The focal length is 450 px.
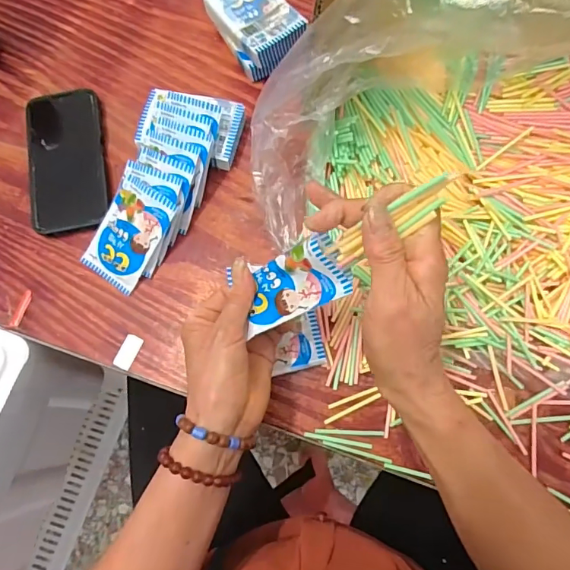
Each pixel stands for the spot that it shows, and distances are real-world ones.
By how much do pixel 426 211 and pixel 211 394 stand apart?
0.611 feet

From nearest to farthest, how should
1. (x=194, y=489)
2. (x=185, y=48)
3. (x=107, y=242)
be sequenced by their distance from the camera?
(x=194, y=489), (x=107, y=242), (x=185, y=48)

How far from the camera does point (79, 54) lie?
1.757ft

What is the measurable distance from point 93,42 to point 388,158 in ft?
1.253

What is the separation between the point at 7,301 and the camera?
17.77 inches

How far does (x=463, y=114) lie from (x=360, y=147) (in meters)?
0.108

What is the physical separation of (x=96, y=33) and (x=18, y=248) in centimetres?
28.1

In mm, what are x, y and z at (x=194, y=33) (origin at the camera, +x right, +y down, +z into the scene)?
(-110, -304, 542)

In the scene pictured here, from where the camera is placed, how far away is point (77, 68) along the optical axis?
0.529 m

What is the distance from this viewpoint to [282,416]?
41.4 centimetres

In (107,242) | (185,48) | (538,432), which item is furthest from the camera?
(185,48)

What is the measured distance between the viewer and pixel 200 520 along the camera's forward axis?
1.022 ft

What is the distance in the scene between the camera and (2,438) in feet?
1.429

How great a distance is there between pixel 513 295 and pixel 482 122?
0.174 m

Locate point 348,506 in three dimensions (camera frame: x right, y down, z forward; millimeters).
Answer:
(87, 303, 614)

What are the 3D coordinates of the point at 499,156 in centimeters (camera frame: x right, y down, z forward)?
(21.2, -12.7, 44.4)

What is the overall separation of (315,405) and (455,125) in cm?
30.8

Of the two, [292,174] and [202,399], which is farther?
[292,174]

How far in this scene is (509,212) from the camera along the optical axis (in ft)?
1.421

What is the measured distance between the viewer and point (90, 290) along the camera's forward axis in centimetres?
45.5

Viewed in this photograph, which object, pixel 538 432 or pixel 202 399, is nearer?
pixel 202 399

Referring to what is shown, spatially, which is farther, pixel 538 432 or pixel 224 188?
pixel 224 188

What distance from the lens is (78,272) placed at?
462 mm
